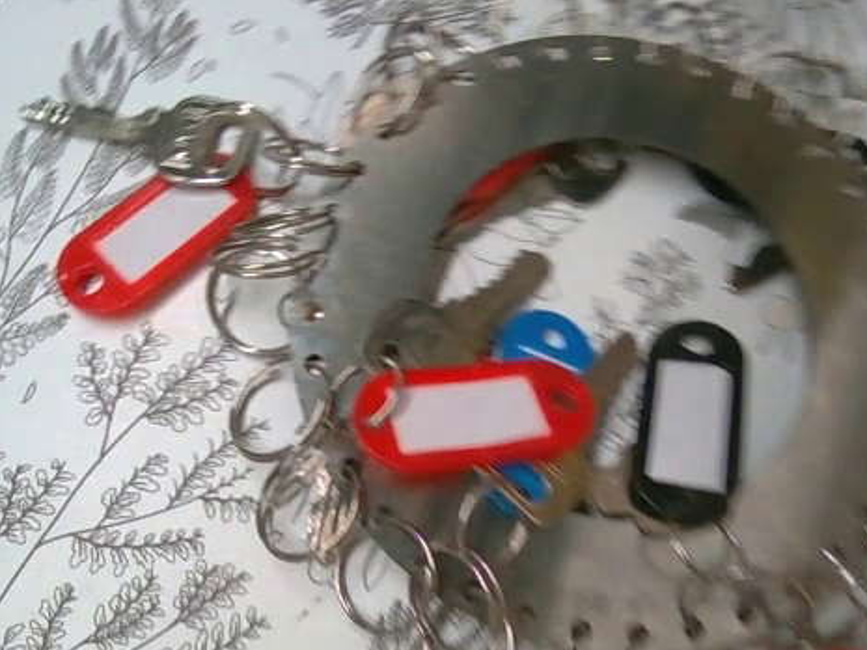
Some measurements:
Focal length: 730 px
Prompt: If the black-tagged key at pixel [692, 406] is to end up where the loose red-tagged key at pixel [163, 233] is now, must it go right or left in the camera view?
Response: left

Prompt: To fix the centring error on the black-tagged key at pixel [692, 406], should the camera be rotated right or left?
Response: right

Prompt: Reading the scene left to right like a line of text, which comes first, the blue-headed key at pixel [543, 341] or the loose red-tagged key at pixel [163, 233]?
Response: the loose red-tagged key

